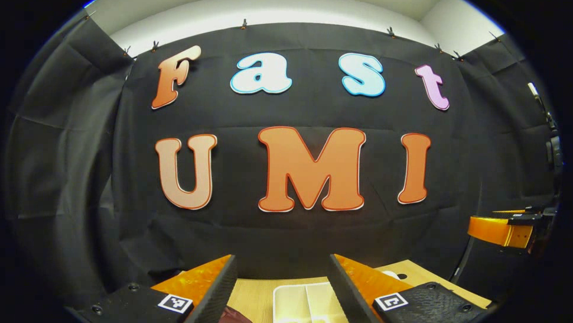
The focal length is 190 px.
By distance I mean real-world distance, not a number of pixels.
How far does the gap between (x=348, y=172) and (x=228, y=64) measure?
1.930ft

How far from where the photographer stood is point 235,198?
1.816ft

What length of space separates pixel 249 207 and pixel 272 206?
2.81 inches

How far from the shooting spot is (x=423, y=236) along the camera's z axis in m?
0.57

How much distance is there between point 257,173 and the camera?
1.831 ft

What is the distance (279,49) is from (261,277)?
91.7cm

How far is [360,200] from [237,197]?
0.39 metres

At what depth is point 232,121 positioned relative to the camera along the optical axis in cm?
56.3

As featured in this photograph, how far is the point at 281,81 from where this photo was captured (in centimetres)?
56.4

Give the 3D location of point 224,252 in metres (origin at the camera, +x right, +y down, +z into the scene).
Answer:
(-0.207, 0.345, 0.538)

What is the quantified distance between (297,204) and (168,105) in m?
0.60

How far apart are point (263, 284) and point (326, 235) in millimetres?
292

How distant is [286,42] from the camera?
1.897ft

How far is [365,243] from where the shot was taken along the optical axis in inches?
21.91

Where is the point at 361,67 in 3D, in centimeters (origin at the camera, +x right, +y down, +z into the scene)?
(26.9, -38.3, 56.4)

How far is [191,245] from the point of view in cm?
53.5

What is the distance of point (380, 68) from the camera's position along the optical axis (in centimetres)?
56.7

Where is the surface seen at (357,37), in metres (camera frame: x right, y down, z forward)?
(0.294, -0.581, 0.579)
